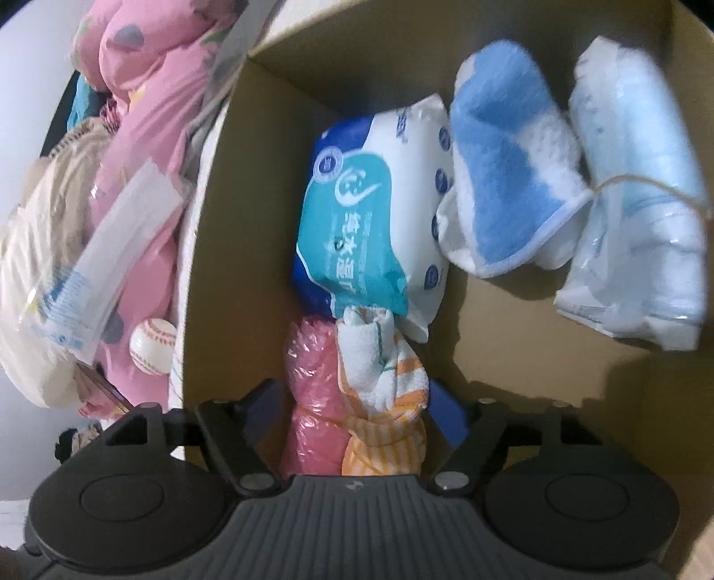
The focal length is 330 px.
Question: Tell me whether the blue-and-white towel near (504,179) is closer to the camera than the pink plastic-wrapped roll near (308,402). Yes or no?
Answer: Yes

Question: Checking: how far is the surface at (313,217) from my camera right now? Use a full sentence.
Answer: The photo places the surface at (313,217) at a depth of 17.2 cm.

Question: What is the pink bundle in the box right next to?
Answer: It is next to the orange-and-white striped cloth.

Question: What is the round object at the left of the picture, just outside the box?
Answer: It is a white ball with red stitching, like a baseball.

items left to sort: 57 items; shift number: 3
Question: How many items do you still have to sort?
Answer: I still have 57 items left to sort.

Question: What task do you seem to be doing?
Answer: Packing or unpacking a box

